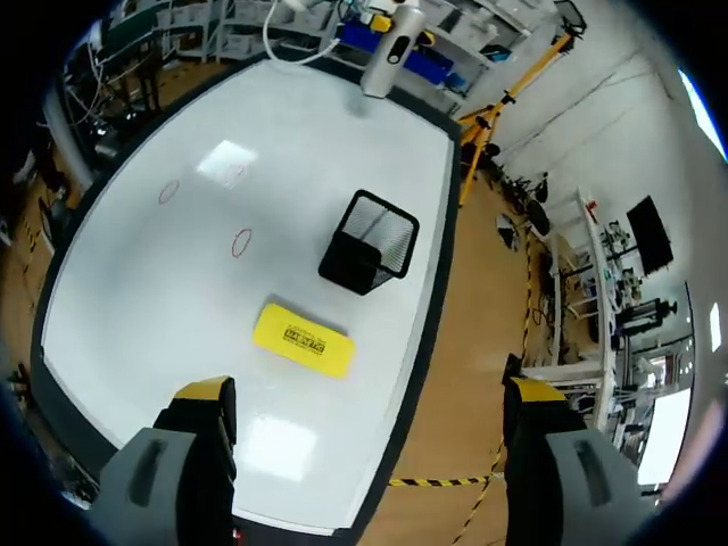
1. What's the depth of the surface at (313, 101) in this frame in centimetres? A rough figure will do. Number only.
40
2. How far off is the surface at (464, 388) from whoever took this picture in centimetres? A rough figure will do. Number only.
126
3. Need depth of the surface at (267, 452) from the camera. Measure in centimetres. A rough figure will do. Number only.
21
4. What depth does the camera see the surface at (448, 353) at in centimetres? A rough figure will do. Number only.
128
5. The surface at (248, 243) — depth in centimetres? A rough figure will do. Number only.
28
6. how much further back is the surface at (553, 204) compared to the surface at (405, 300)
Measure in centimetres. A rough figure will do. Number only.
179
